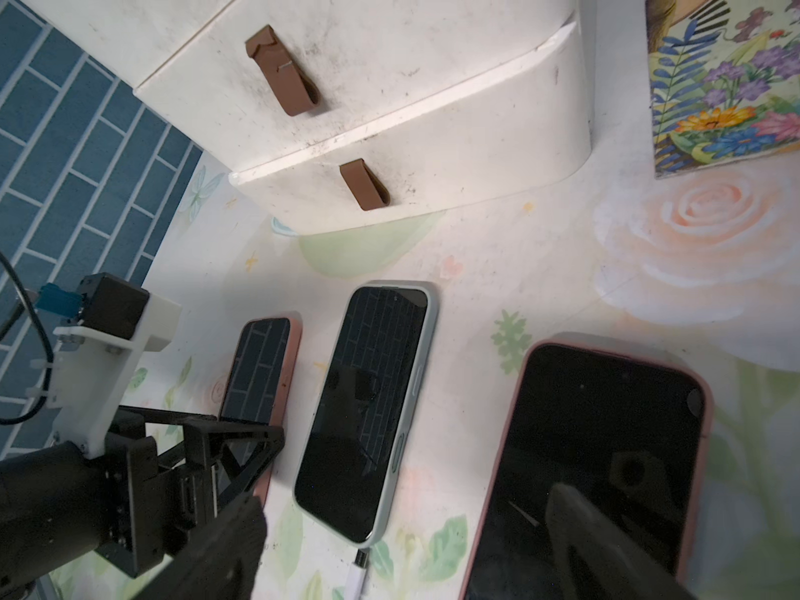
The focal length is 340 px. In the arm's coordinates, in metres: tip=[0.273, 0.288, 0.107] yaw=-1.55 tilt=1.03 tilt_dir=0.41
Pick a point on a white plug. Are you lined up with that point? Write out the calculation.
White plug: pixel (362, 566)
Spot straight below the gripper: (497, 498)
Error right in the picture ~ -0.085 m
Error up in the picture ~ -0.033 m
Picture right, in the arm's axes = (cos(yaw), sin(yaw)) = (cos(-1.55), sin(-1.55)) = (0.021, -1.000)
Picture up, in the arm's axes = (-sin(yaw), cos(yaw)) = (1.000, 0.021)
Move = error right * picture right + error up * picture up = -0.085 * (0.021, -1.000) + (-0.033) * (1.000, 0.021) = (-0.035, 0.084) m
Target = tip + move = (0.273, 0.288) + (-0.035, 0.084) = (0.238, 0.372) m
Distance to move = sqrt((-0.035)**2 + 0.084**2) = 0.091 m
Lined up (within 0.02 m)? 0.091 >= 0.02, so no
